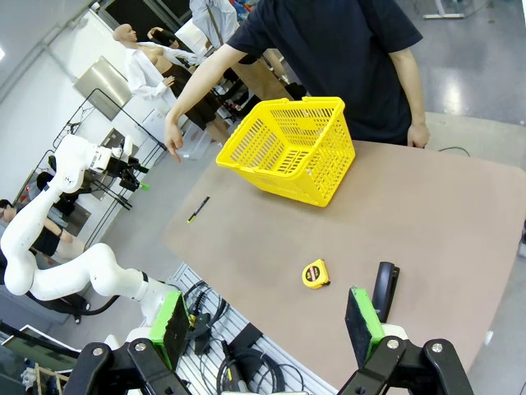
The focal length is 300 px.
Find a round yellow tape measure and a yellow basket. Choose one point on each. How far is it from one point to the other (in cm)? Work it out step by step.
Round yellow tape measure: at (315, 276), depth ~ 66.3 cm
Yellow basket: at (291, 147), depth ~ 99.7 cm
Difference across the image ~ 35.6 cm
Depth difference = 99.7 - 66.3 = 33.4 cm
Distance = sqrt(difference across the image**2 + depth difference**2) = sqrt(35.6**2 + 33.4**2) = 48.8 cm
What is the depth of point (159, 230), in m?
3.15
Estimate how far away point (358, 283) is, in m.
0.61
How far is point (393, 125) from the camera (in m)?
0.87
